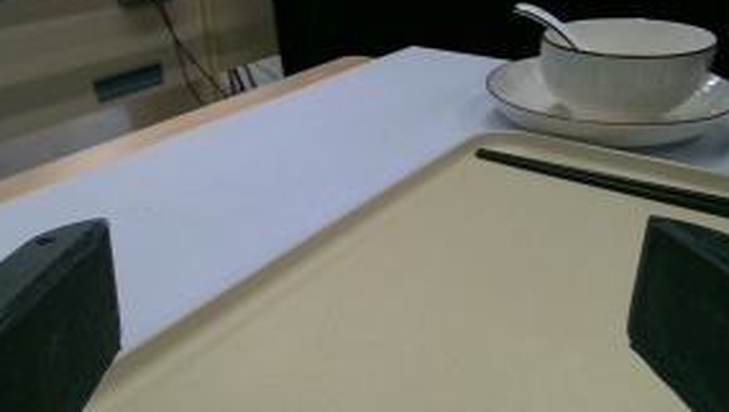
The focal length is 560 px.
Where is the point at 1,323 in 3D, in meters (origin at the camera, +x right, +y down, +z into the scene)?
(-0.042, 0.014, 0.061)

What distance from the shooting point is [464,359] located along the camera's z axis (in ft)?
0.77

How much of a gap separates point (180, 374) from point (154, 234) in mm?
126

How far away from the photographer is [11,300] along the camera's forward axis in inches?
2.52

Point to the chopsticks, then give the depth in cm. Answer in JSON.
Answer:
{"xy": [666, 195], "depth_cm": 34.6}

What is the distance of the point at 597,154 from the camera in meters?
0.39

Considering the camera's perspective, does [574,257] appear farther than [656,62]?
No

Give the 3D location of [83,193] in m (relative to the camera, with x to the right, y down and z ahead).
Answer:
(-0.203, -0.009, 0.382)

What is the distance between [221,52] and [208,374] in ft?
4.84

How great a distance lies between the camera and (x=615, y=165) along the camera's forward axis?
14.96 inches

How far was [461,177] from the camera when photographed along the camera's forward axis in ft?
1.25

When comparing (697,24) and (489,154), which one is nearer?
(489,154)

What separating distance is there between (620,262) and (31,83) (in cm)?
138.0

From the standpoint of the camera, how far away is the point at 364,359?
0.24 m

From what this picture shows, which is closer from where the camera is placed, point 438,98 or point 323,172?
point 323,172

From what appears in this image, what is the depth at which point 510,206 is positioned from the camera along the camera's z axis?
0.34 metres

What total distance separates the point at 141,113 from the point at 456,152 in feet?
4.29

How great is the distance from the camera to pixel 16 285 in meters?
0.07
